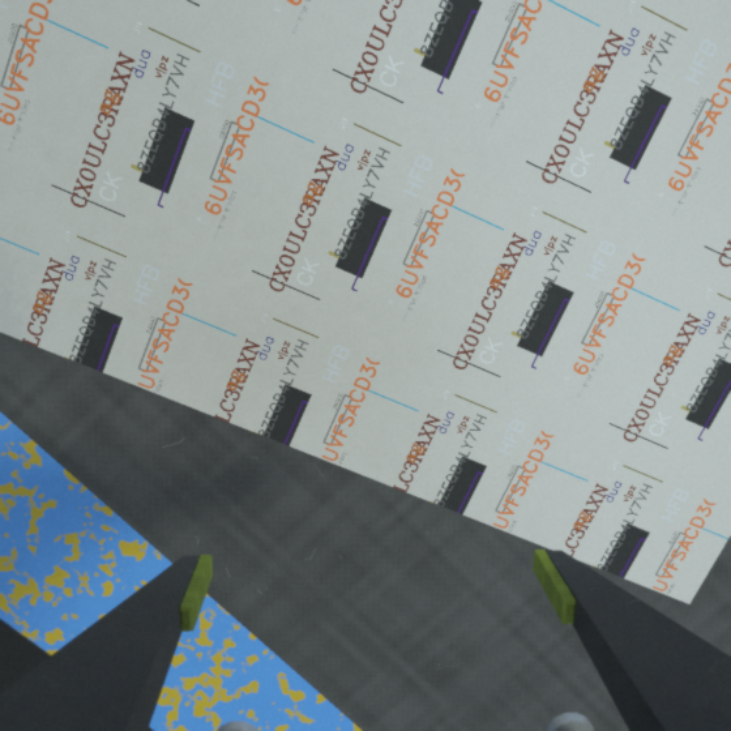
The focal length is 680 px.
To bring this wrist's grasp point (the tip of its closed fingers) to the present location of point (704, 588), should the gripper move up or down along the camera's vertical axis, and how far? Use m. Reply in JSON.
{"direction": "down", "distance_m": 0.043}

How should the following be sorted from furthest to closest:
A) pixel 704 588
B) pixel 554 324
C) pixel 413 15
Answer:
pixel 704 588 > pixel 554 324 > pixel 413 15

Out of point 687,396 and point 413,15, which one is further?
point 687,396

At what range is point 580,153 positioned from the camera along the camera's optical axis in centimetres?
20.8

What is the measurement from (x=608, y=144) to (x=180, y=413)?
16.0cm

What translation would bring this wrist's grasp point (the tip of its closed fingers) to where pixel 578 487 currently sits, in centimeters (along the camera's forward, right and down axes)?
(10.6, 7.2, 0.5)

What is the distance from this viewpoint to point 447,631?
0.24 meters

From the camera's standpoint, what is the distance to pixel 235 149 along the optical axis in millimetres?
204

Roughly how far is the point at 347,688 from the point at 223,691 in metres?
0.04

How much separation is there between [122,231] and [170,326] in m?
0.03

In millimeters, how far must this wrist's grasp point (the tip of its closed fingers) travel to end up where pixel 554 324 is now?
121

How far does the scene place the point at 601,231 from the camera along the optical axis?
0.702 feet

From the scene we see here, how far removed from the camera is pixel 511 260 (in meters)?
0.21

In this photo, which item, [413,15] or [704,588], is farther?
[704,588]

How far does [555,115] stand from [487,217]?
36mm

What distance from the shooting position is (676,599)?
0.806 feet

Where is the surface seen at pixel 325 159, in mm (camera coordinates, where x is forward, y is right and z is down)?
(206, -12, -62)

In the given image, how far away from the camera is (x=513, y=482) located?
9.15 inches

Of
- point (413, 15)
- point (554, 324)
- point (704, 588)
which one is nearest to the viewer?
point (413, 15)

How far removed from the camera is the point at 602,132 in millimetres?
207

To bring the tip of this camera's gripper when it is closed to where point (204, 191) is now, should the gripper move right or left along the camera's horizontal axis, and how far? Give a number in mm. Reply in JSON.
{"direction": "left", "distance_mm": 51}

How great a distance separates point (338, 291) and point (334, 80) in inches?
2.47

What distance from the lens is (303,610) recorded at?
24.0 centimetres

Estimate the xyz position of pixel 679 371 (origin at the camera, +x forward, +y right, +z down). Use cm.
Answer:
(22.6, 10.5, 0.2)

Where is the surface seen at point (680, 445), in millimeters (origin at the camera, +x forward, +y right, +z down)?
(232, 108, 27)

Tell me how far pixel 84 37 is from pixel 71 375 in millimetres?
101

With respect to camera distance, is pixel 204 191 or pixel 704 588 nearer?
pixel 204 191
